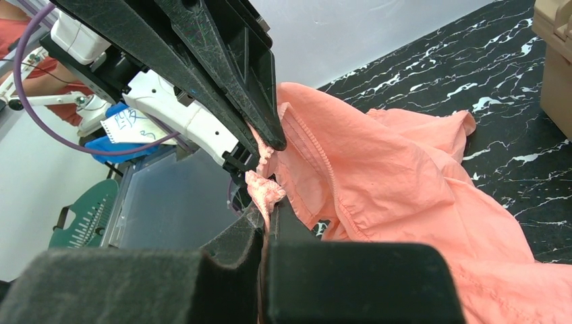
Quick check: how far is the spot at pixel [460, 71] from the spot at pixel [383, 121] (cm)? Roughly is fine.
18 centimeters.
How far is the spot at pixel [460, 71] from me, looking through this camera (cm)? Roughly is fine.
55 centimeters.
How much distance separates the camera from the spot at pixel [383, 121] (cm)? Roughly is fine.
55 centimeters.
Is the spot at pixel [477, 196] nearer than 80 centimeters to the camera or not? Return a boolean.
True
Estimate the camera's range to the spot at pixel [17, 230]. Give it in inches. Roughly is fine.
69 inches.
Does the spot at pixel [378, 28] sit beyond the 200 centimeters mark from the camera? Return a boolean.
False
